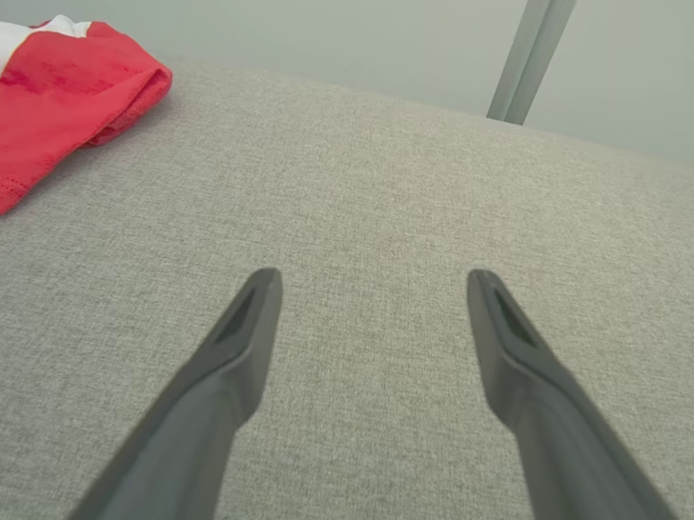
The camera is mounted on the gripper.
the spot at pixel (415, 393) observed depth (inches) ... 7.6
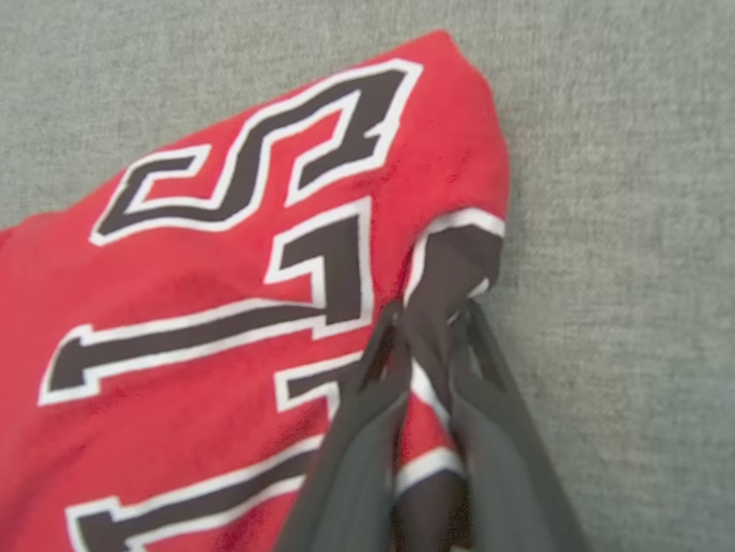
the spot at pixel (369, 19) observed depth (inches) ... 4.9
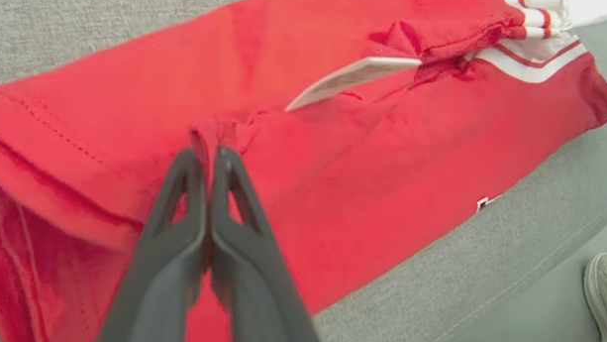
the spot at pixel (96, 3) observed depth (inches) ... 6.8
